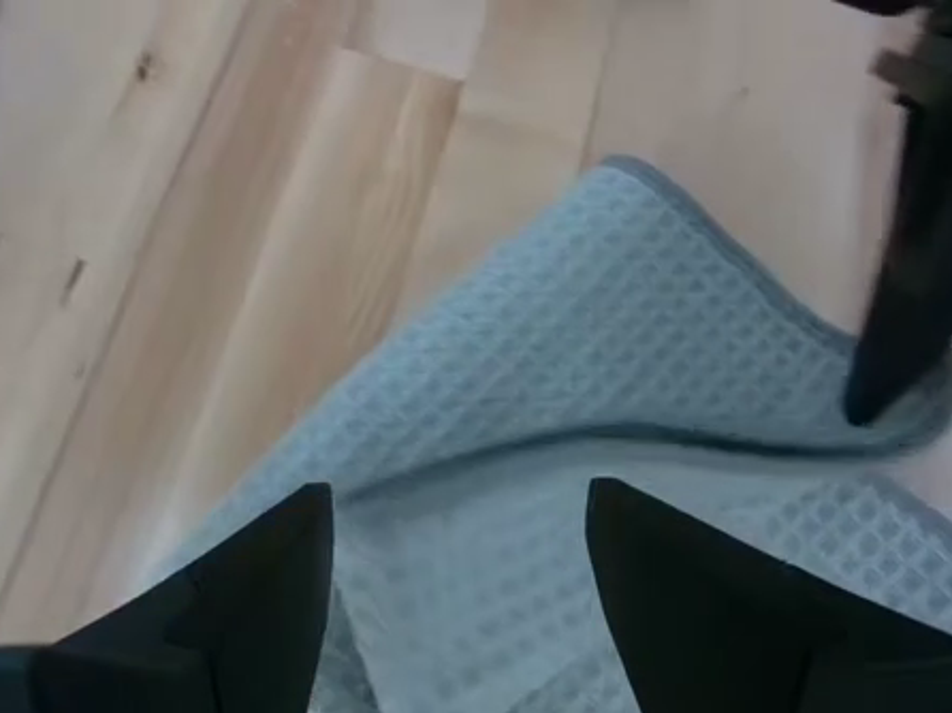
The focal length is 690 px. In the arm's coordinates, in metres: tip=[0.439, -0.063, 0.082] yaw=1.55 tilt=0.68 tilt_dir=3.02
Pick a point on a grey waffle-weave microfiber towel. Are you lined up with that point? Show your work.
Grey waffle-weave microfiber towel: at (622, 359)
Where the gripper would land if lowered vertically: (410, 555)
Error right in the picture ≈ 0.060 m
Error up in the picture ≈ 0.053 m
Picture right, in the arm's axes = (cos(yaw), sin(yaw)) = (cos(1.55), sin(1.55)) = (0.021, 1.000)
Picture up, in the arm's axes = (-sin(yaw), cos(yaw)) = (-1.000, 0.021)
Move = error right × picture right + error up × picture up = 0.060 × (0.021, 1.000) + 0.053 × (-1.000, 0.021) = (-0.052, 0.061) m
Target = tip + move = (0.439, -0.063) + (-0.052, 0.061) = (0.387, -0.002) m
Length of the move = √((-0.052)² + 0.061²) = 0.080 m
Lined up (within 0.02 m)? 0.080 ≥ 0.02, so no
